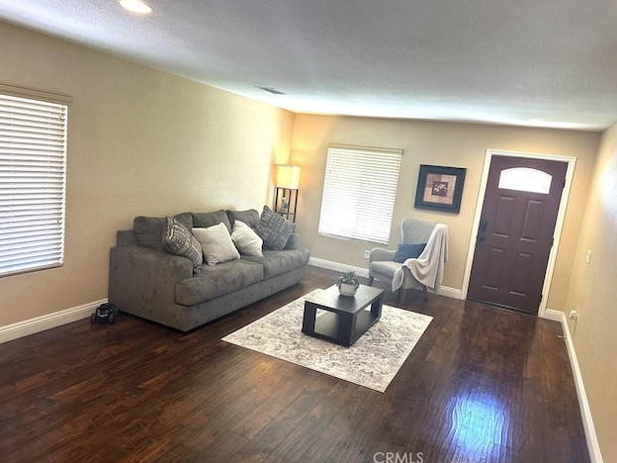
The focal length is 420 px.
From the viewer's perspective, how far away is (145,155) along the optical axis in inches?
165

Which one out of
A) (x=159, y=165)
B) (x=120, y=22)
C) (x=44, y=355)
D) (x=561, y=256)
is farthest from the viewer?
(x=561, y=256)

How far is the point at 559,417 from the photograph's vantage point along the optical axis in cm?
302

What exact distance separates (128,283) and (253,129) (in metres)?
2.82

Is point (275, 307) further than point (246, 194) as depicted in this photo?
No

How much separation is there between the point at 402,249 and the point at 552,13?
4125mm

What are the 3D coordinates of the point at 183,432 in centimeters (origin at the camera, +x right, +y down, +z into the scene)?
(-72, 115, 241)

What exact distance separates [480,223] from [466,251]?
0.43 m

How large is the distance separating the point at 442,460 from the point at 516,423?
0.81 meters

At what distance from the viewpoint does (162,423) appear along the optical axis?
2472 mm

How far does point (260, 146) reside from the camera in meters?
6.02

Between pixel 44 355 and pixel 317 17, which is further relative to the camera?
pixel 44 355

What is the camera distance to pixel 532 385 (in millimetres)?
3488

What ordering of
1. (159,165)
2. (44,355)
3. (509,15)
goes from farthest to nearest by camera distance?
1. (159,165)
2. (44,355)
3. (509,15)

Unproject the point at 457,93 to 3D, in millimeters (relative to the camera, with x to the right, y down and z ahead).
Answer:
(1252, -1160, 3528)

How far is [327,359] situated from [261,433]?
3.71 feet

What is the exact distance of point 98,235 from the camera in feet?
12.6

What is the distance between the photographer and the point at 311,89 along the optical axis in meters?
4.18

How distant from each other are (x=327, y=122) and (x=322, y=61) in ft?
11.6

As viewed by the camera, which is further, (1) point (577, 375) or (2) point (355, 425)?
(1) point (577, 375)

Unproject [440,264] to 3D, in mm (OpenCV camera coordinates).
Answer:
(1728, 433, 5502)

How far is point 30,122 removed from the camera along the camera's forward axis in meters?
3.20

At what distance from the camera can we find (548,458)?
2560 millimetres
